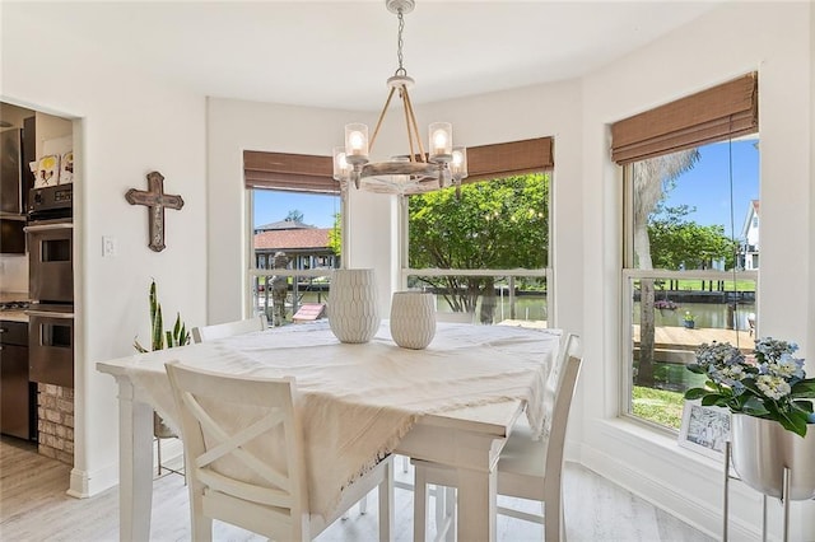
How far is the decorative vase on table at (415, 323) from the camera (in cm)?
178.2
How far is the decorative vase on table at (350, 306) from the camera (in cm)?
186.9
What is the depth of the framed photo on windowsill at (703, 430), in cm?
232.4
